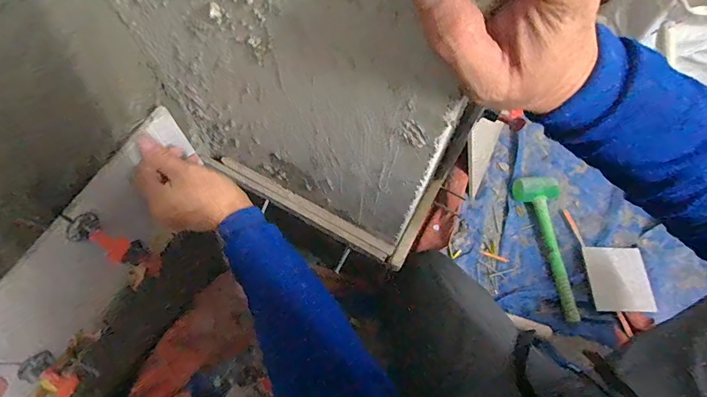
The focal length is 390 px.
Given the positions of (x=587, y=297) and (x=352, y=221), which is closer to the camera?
(x=352, y=221)

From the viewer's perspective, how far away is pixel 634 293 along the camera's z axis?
880 millimetres

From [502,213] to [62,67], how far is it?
0.91m

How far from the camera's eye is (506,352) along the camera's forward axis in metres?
0.59

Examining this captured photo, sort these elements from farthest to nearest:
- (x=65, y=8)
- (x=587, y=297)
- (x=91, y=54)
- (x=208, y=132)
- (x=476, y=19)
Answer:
1. (x=587, y=297)
2. (x=208, y=132)
3. (x=91, y=54)
4. (x=65, y=8)
5. (x=476, y=19)

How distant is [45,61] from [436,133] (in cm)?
33.7

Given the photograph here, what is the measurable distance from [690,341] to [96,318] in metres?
1.11

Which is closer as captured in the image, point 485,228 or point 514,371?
point 514,371

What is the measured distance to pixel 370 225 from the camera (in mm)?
512

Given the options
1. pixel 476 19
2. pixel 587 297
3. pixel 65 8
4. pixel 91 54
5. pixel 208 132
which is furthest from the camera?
pixel 587 297

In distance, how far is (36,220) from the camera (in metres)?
0.37

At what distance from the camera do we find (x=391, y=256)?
0.53m

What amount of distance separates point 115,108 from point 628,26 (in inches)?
52.75

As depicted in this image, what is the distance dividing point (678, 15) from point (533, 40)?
1233 mm

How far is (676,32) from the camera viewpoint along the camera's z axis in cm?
106.3

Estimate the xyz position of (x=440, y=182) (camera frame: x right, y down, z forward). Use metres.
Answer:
(0.126, -0.023, 0.557)

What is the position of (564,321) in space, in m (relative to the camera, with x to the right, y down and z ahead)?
(0.464, 0.270, 0.851)

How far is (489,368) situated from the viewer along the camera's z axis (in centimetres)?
56.7

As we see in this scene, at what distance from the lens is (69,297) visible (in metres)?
0.49

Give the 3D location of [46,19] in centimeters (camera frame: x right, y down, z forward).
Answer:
(-25.0, -14.6, 31.5)

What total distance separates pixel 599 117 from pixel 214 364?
77.2 cm

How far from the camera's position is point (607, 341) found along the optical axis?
2.748 feet

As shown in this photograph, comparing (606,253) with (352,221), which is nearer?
(352,221)
